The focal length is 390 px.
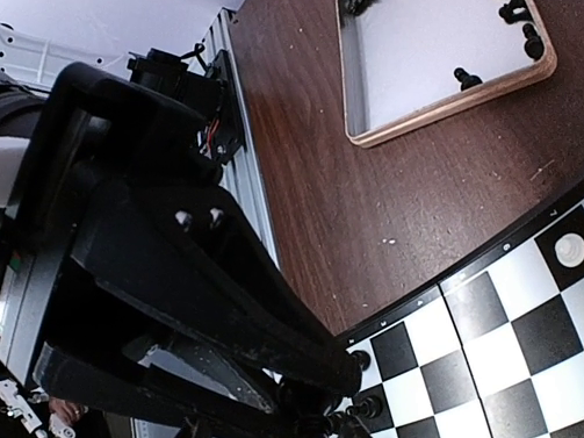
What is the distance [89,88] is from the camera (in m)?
0.076

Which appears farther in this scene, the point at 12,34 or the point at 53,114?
the point at 12,34

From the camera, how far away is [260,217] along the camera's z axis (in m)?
0.417

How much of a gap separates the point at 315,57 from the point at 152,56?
7.81 inches

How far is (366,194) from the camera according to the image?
0.993 feet

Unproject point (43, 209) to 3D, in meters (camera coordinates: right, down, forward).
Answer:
(-0.060, -0.002, 0.083)

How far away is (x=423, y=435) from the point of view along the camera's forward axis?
20.5 cm

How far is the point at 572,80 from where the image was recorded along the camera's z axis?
0.585ft

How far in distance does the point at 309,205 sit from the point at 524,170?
19.7cm

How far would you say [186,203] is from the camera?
0.104m

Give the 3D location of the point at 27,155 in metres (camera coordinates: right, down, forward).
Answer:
(-0.064, -0.016, 0.079)

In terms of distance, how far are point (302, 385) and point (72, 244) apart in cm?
7.0

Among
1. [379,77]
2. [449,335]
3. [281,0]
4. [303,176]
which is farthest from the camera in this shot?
[281,0]

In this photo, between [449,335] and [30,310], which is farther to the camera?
[449,335]

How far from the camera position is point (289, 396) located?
10.5cm

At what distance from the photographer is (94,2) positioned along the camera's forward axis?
0.545 meters

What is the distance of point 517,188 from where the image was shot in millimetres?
204

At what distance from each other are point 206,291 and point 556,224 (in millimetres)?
175

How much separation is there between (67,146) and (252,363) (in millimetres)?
68

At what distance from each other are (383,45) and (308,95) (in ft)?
0.328

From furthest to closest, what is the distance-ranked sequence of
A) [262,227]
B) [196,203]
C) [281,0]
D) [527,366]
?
[281,0], [262,227], [527,366], [196,203]

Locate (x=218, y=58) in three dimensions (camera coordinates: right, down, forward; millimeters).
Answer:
(-110, -247, 565)

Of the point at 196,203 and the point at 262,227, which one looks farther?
the point at 262,227
